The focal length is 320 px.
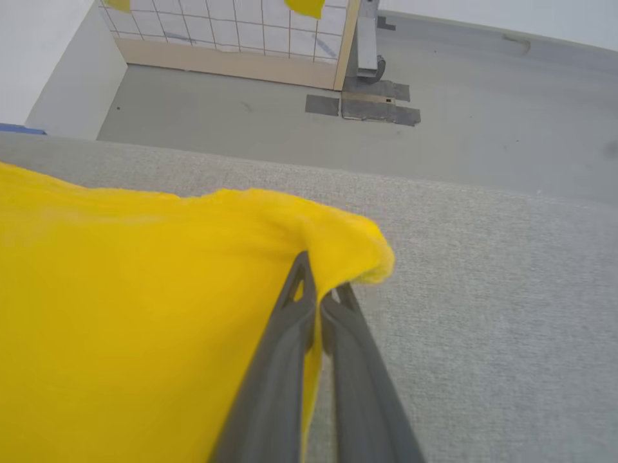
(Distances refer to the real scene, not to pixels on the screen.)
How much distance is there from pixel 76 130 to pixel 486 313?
2.182ft

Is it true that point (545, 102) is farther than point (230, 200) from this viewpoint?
Yes

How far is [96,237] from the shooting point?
175 mm

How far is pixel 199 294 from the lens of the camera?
6.59 inches

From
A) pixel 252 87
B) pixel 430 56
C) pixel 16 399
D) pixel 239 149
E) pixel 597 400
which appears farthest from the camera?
pixel 430 56

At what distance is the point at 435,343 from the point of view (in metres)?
0.17

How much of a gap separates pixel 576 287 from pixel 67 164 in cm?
34.6

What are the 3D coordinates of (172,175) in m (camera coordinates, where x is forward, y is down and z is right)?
(0.223, -0.039, -0.096)

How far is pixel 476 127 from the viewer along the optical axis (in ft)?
2.25

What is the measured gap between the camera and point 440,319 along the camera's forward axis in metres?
0.17

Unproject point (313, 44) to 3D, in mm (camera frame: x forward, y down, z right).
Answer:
(585, -347, 9)

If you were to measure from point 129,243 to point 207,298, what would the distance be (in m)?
0.06

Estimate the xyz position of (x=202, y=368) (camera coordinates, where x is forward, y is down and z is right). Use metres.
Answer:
(0.153, 0.067, -0.052)

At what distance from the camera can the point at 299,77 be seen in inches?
25.96

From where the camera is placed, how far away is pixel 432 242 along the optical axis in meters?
0.19

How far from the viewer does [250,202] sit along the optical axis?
173mm

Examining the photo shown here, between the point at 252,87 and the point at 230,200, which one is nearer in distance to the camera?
the point at 230,200

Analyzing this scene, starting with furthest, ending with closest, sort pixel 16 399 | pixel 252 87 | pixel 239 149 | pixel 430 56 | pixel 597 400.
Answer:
1. pixel 430 56
2. pixel 252 87
3. pixel 239 149
4. pixel 597 400
5. pixel 16 399

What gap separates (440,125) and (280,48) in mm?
365

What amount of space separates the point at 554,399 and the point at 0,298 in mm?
297

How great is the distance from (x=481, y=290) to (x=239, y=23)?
23.48 inches

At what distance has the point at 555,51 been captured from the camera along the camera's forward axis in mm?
741

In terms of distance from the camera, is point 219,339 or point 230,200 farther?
point 230,200
